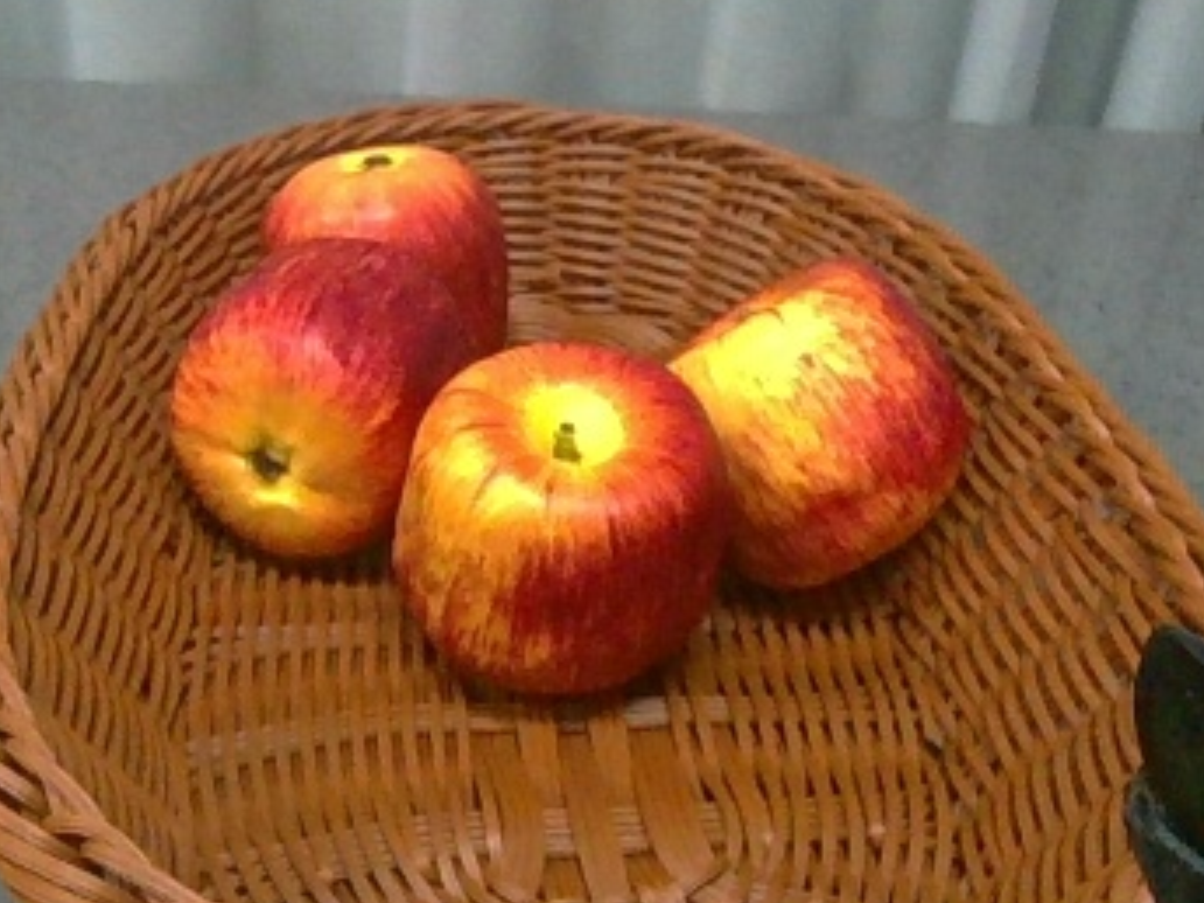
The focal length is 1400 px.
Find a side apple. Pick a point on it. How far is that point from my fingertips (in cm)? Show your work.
Where the fingertips would meet: at (524, 654), depth ≈ 10.2 cm
Side apple: at (313, 365), depth ≈ 30.0 cm
Ahead = object depth - fingertip depth = 30.0 - 10.2 = 19.8 cm
Right of the fingertips ≈ -2.8 cm
Down from the fingertips ≈ -2.0 cm
Straight-line distance = √(ahead² + right² + down²) = √(19.8² + (-2.8)² + (-2.0)²) = 20.1 cm
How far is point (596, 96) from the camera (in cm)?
69.1
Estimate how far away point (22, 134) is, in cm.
60.7
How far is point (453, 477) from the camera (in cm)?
27.2
